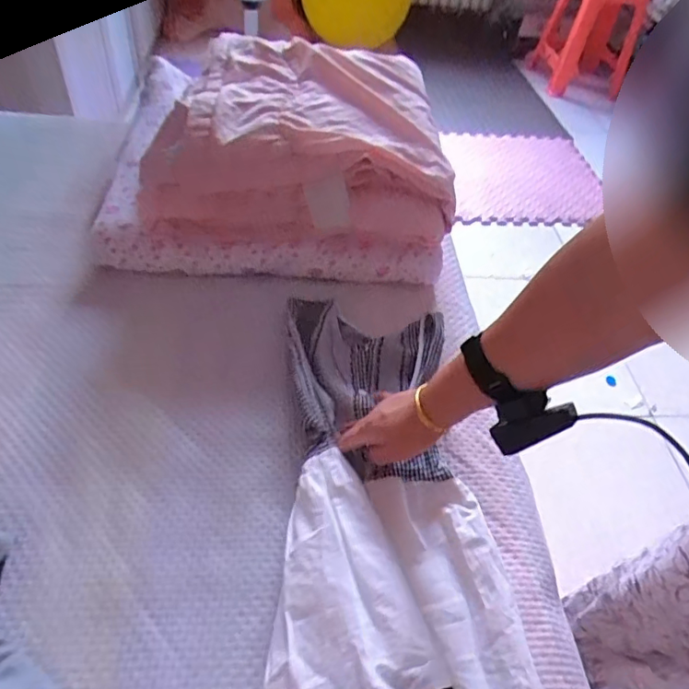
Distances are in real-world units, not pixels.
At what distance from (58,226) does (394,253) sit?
1.891ft

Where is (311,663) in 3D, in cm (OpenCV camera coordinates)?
(-2.8, 27.4, 46.3)

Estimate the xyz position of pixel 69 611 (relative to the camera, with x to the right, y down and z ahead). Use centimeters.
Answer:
(-26.8, 26.0, 52.6)

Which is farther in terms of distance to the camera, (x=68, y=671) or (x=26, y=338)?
(x=26, y=338)

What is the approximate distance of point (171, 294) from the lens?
0.855 metres

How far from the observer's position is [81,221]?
91.0 centimetres

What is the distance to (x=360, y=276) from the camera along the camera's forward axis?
86.2 centimetres

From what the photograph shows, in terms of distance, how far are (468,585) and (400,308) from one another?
1.435 ft

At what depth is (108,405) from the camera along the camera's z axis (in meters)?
0.697

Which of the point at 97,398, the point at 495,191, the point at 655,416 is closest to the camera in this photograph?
the point at 97,398

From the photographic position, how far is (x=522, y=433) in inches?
18.28

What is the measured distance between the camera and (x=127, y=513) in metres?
0.593

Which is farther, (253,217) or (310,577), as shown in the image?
(253,217)

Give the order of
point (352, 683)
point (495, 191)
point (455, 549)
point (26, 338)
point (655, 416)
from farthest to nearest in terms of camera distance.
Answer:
point (495, 191)
point (655, 416)
point (26, 338)
point (455, 549)
point (352, 683)

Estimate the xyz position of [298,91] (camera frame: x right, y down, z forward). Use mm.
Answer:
(-74, -412, 878)

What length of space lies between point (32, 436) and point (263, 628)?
36.5 cm

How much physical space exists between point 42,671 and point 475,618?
0.406 m

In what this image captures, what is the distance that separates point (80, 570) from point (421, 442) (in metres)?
0.374

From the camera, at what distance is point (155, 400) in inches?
27.76

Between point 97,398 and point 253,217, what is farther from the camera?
point 253,217

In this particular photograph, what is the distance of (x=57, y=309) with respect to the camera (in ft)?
2.691

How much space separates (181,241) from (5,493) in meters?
0.422

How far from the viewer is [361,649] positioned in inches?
18.06
